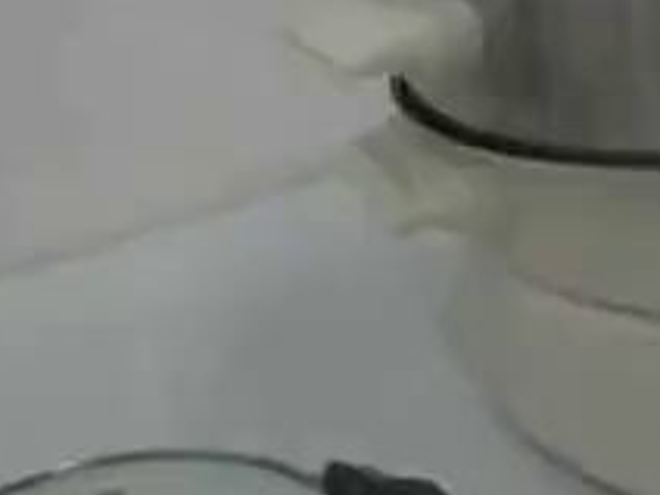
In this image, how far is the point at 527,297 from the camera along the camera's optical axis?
397 millimetres

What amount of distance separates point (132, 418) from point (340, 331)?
0.391ft

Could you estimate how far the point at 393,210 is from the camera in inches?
15.18

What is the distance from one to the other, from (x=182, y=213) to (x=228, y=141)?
0.203 feet

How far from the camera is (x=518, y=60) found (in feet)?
1.09

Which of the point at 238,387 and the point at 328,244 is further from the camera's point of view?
the point at 328,244

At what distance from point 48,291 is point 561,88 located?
1.456 feet

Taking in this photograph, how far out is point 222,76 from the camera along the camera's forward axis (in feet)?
2.29

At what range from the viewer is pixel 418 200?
0.38 meters

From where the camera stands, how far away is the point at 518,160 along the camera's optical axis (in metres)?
0.35

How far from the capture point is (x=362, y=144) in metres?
0.43

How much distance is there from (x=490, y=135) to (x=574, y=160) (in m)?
0.04

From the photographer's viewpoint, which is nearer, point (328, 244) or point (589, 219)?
point (589, 219)

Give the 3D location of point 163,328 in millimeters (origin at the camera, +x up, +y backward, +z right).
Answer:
(-48, -604, -98)

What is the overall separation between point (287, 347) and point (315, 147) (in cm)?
21.2

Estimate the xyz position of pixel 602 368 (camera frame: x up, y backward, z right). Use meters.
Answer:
(-0.041, -0.382, 0.089)

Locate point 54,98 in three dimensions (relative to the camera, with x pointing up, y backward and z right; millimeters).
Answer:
(102, -681, -187)

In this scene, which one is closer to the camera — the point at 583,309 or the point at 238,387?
the point at 583,309

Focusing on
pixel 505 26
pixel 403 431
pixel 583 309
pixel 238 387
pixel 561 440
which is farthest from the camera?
pixel 238 387

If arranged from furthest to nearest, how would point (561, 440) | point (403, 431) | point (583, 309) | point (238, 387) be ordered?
point (238, 387) → point (403, 431) → point (561, 440) → point (583, 309)

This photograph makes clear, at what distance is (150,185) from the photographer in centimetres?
72.1

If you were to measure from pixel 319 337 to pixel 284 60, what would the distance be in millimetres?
225

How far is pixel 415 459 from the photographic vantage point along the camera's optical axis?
0.46m
